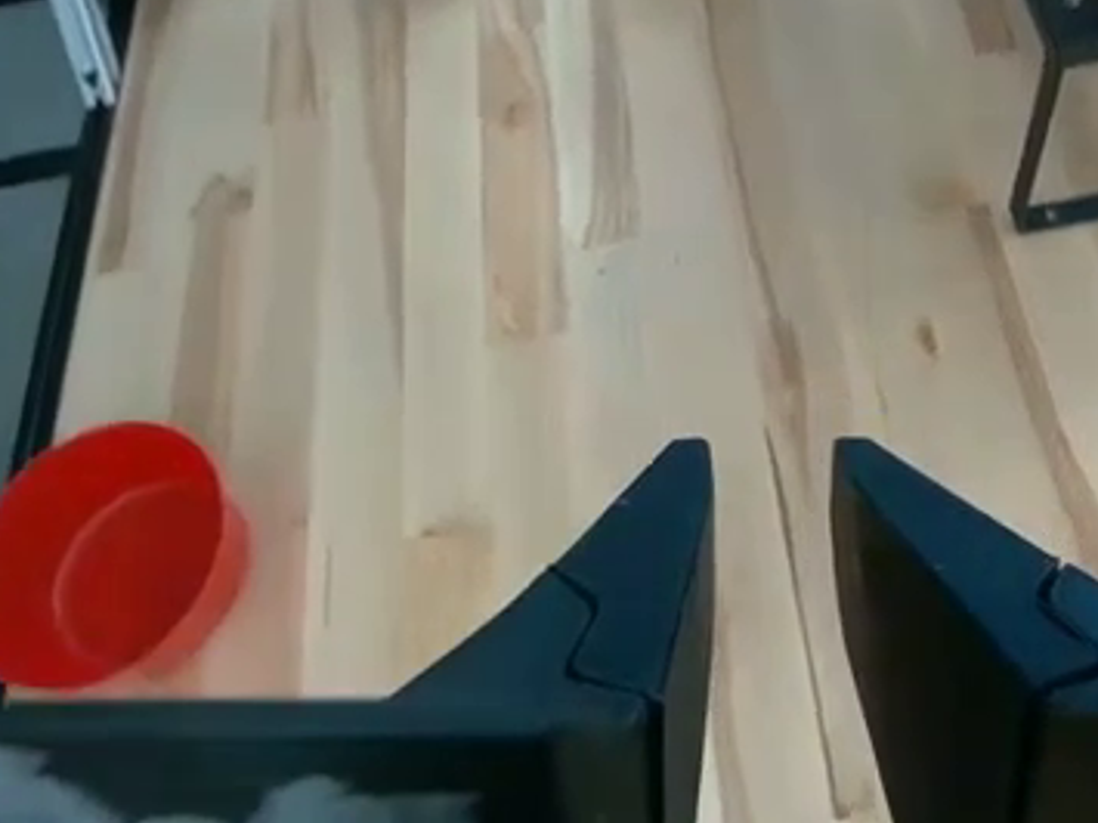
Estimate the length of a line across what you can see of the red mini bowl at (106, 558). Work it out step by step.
Actual span ~ 11.2 cm
Opposite edges: (103, 428), (103, 679)
Span in the image = 679 - 428 = 251 px
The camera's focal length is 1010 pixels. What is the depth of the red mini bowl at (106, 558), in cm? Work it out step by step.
Distance = focal length * actual span / span in the image = 1010 * 11.2 / 251 = 45.1 cm
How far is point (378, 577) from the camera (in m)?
0.459
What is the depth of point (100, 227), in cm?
57.9
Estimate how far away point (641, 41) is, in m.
0.596
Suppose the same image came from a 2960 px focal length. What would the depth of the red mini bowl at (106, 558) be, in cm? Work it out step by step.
Distance = focal length * actual span / span in the image = 2960 * 11.2 / 251 = 132.1 cm
